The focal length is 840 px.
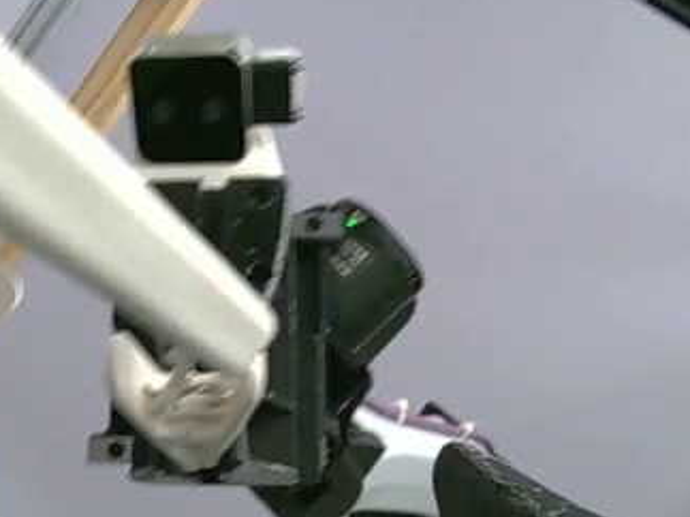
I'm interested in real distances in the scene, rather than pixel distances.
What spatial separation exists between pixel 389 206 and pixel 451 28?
0.714ft

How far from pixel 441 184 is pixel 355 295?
0.655 metres

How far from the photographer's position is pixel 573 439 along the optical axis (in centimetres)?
93.3

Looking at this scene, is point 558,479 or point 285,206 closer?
point 285,206

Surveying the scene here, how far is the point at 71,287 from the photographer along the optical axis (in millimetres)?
1037

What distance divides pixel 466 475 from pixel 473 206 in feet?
2.843

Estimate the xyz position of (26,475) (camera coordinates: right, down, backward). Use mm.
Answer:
(-402, 274, -994)

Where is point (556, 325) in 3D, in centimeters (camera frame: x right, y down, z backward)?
(23.0, 7.7, -95.6)

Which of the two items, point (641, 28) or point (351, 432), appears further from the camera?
point (641, 28)

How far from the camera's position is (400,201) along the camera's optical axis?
1001 mm

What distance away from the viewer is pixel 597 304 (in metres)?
0.954

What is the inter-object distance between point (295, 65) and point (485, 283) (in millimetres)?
711

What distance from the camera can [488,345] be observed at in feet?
3.159

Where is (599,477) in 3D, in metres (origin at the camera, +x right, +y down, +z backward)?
(0.272, 0.238, -0.922)

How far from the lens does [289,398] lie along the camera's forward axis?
0.259 m

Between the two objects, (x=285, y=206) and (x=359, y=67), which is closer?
(x=285, y=206)

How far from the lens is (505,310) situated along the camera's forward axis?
967mm

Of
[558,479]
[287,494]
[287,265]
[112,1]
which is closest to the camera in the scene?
[287,265]

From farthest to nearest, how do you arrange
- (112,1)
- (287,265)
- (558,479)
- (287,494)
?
(112,1) > (558,479) > (287,494) > (287,265)

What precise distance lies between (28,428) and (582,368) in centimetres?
66.8

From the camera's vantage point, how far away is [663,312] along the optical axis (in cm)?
94.3

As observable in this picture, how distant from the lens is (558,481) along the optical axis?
92.7cm

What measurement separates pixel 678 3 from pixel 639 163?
2670mm
